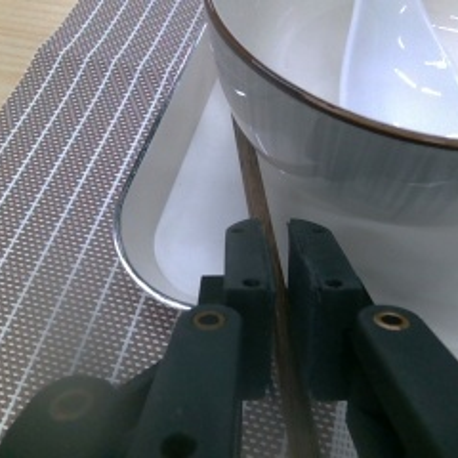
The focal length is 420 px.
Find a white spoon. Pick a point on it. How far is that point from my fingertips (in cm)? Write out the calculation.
Where the fingertips would meet: at (270, 260), depth ~ 11.2 cm
White spoon: at (395, 79), depth ~ 12.9 cm
Ahead = object depth - fingertip depth = 12.9 - 11.2 = 1.7 cm
Right of the fingertips ~ 4.1 cm
Down from the fingertips ~ -5.6 cm
Straight-line distance = sqrt(ahead**2 + right**2 + down**2) = sqrt(1.7**2 + 4.1**2 + (-5.6)**2) = 7.1 cm
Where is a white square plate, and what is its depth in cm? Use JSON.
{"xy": [199, 229], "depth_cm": 14.0}
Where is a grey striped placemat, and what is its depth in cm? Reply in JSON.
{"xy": [8, 315], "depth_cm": 12.9}
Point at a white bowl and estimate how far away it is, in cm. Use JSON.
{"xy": [409, 161], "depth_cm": 7.7}
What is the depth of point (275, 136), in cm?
9.4
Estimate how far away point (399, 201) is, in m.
0.089
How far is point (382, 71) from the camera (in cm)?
12.9
